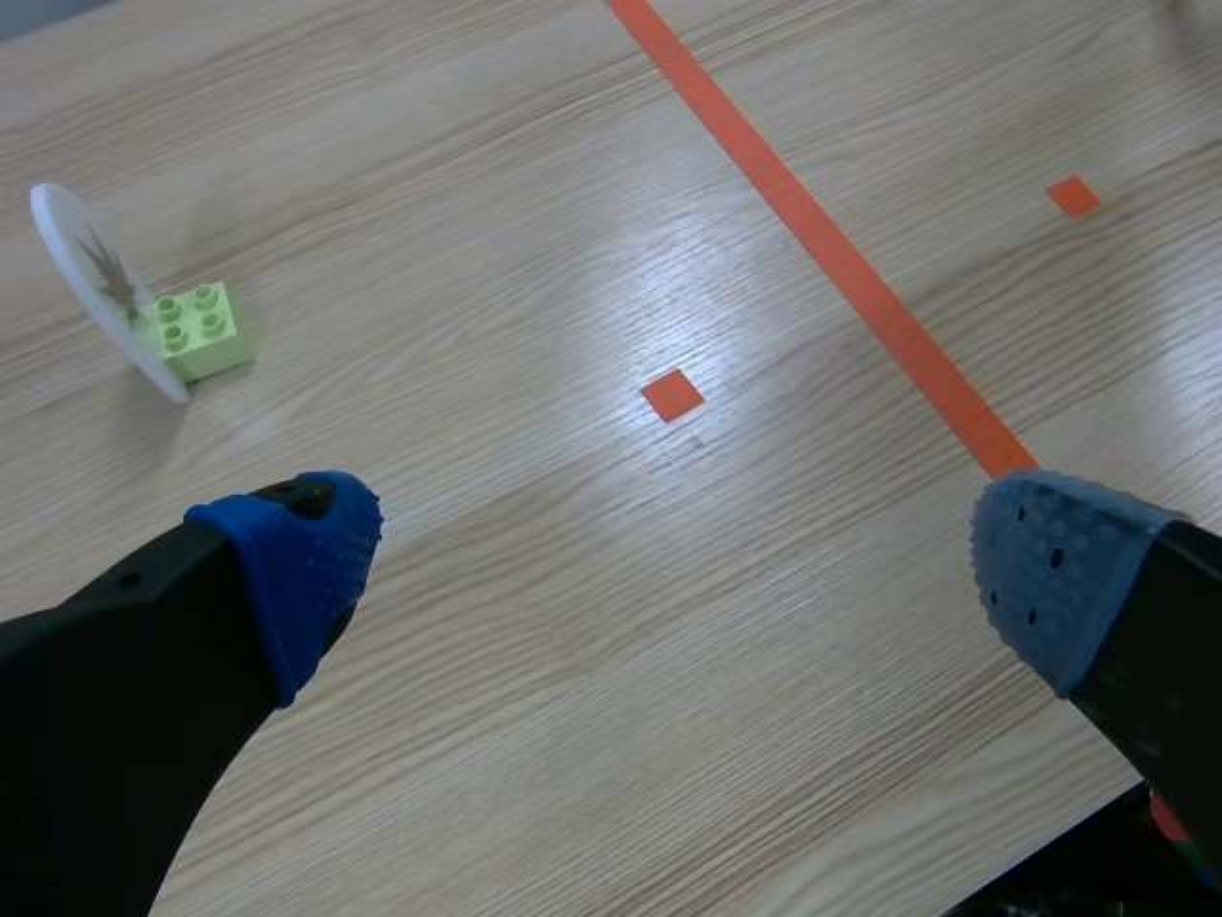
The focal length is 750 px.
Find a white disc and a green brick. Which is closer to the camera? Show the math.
White disc: at (104, 281), depth ≈ 28.8 cm
Green brick: at (201, 335), depth ≈ 32.2 cm
Comparison: 28.8 < 32.2
Closer: white disc
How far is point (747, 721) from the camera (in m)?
0.271
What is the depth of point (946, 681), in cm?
27.2
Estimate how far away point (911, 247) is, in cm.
33.9
